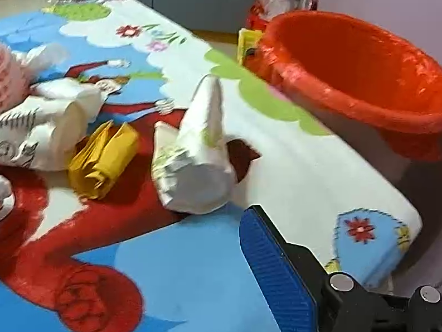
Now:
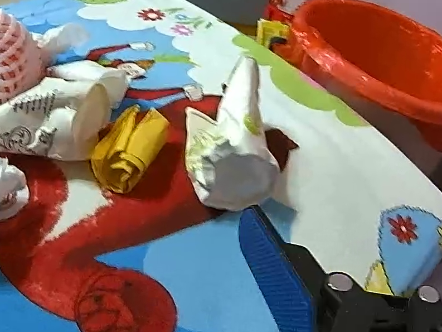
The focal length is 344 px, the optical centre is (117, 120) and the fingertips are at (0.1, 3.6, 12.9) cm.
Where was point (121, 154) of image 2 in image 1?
[94, 165]
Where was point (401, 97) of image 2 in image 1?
[363, 107]
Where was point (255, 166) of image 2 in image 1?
[212, 174]
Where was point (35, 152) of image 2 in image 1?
[19, 164]
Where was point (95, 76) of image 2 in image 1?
[73, 94]
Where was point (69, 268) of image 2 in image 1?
[50, 265]
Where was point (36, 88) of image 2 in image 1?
[19, 106]
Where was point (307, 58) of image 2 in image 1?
[275, 72]
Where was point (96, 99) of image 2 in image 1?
[73, 115]
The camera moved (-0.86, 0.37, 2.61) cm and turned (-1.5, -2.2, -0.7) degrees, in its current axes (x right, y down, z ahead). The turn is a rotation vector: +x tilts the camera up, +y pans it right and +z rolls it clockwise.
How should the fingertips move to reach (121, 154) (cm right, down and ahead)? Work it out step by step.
Match in image 1: (94, 165)
Lens distortion: small
With the camera's turn undone = (94, 165) rotated by (1.5, 2.2, 0.7) degrees = (107, 156)
Disparity in x = 107 − 121 = -14 px
Pixels from centre = 107 − 117 = -10 px
Depth = (focal length × move right − pixels from centre × move ahead) ÷ disparity = (344 × (-0.86) − (-10) × 2.61) ÷ (-14) = (-295.84 − (-26.1)) ÷ (-14) = -269.74 ÷ (-14) = 19.3 cm
Right of the camera = (x − centre x) × depth ÷ focal length = (121 − 117) × 19.3 ÷ 344 = 0.2 cm
Down from the camera = (y − centre y) × depth ÷ focal length = (154 − 120) × 19.3 ÷ 344 = 1.9 cm
Offset = (right, down, depth) − fingertips = (0.2, 1.9, 19.3) − (0.1, 3.6, 12.9) = (0.1, -1.7, 6.4) cm
Between the fingers? no
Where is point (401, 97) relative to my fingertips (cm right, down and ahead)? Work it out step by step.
Match in image 1: (363, 107)
Lens distortion: too large to triangulate
Depth by eye ≈ 21.3 cm
Right of the camera ≈ 23.6 cm
Down from the camera ≈ -1.9 cm
Offset = (right, down, depth) − fingertips = (23.6, -1.9, 21.3) − (0.1, 3.6, 12.9) = (23.5, -5.5, 8.4) cm
Between the fingers? no
